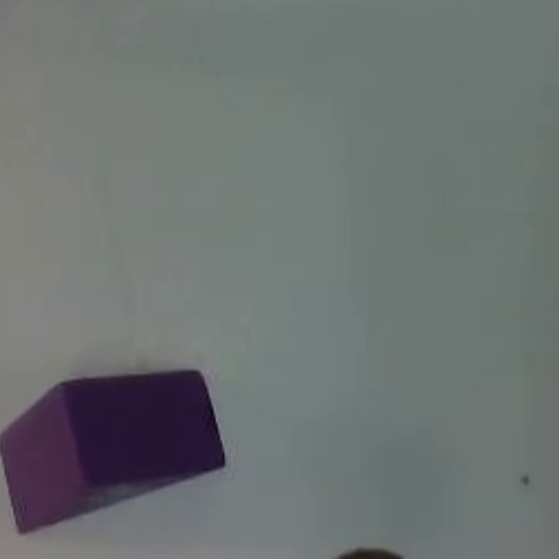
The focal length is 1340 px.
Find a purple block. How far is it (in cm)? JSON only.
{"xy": [111, 439], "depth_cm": 34.9}
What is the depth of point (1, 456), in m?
0.376
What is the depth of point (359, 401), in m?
0.376
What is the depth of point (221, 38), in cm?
41.3
